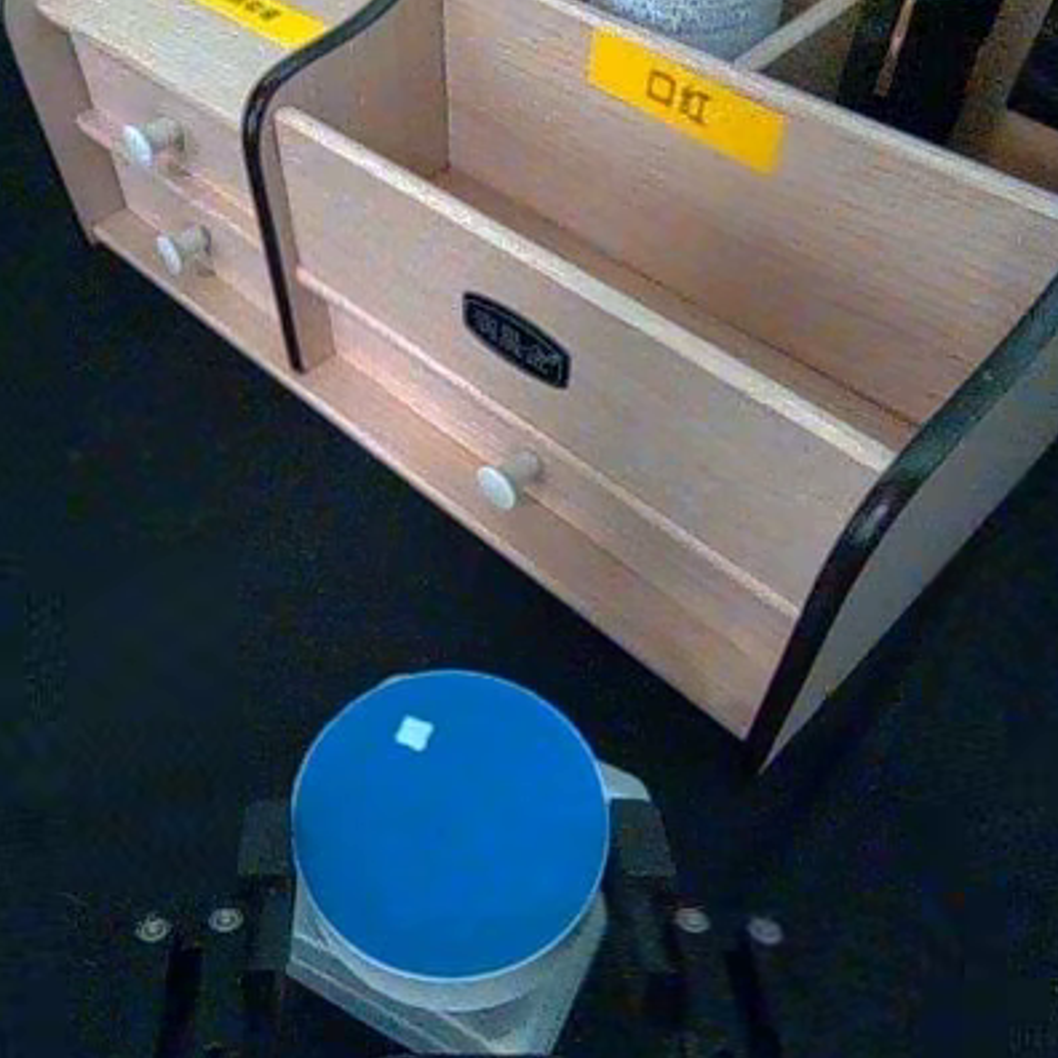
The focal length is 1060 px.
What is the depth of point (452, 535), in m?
0.278
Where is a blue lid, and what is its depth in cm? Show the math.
Pixel: (447, 808)
Endpoints: (292, 825), (607, 825)
Apparent size = 607 − 292 = 315 px
Real size ≈ 4.5 cm
Depth = focal length × real size / apparent size = 1060 × 4.5 / 315 = 15.1 cm
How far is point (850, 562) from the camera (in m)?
0.166
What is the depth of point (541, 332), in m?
0.215
